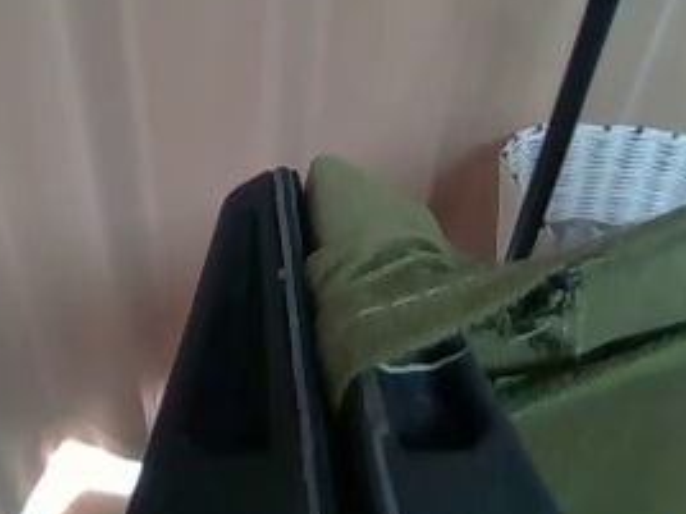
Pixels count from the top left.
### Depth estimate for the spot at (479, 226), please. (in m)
Its depth is about 1.074 metres.

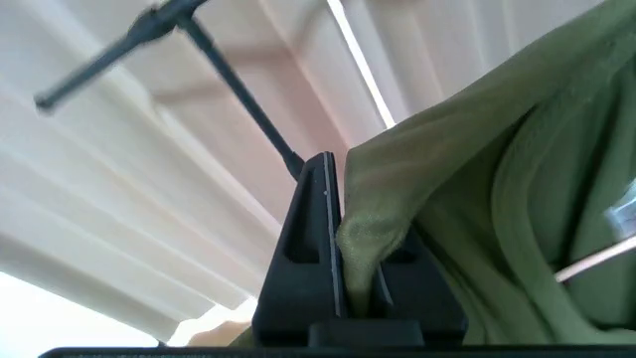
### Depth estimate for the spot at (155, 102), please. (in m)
Its depth is about 0.621 metres.

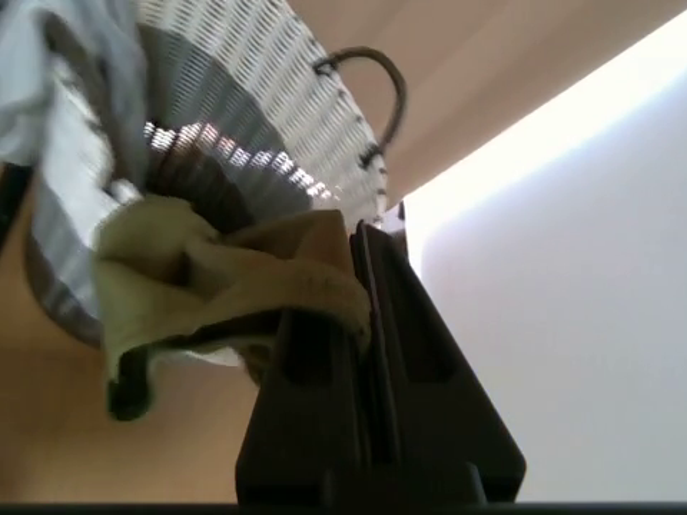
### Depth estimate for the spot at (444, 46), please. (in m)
Its depth is about 0.736 metres.

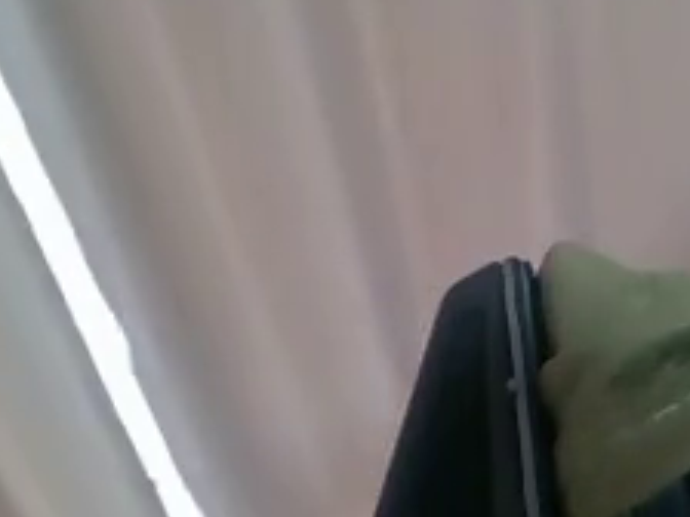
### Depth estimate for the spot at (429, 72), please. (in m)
Its depth is about 0.734 metres.

